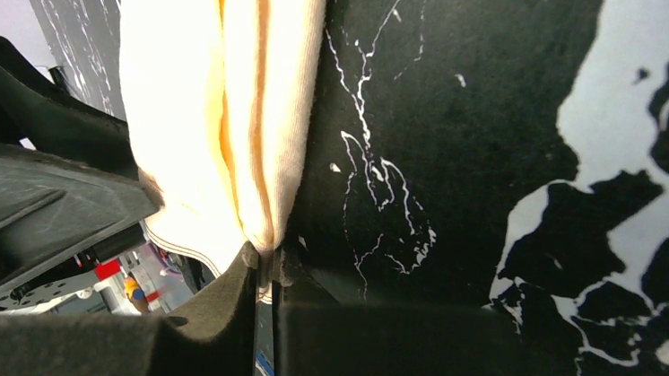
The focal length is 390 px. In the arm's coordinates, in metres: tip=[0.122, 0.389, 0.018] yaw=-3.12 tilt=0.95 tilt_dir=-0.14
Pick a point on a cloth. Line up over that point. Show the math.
Cloth: pixel (221, 41)
Spot straight below the gripper: (283, 241)
Error right in the image ≈ -0.007 m
Error up in the image ≈ 0.077 m
Image right, in the arm's axes = (cos(yaw), sin(yaw)) = (cos(-3.12), sin(-3.12)) = (-1.000, -0.022)
Image up, in the arm's axes = (-sin(yaw), cos(yaw)) = (0.022, -1.000)
Move = error right * image right + error up * image up = -0.007 * (-1.000, -0.022) + 0.077 * (0.022, -1.000) = (0.009, -0.077) m
Target = tip + move = (0.122, 0.389) + (0.009, -0.077) = (0.131, 0.312) m
Distance to move = sqrt(0.009^2 + (-0.077)^2) = 0.078 m
Lined up already (within 0.02 m)? 0.078 >= 0.02, so no
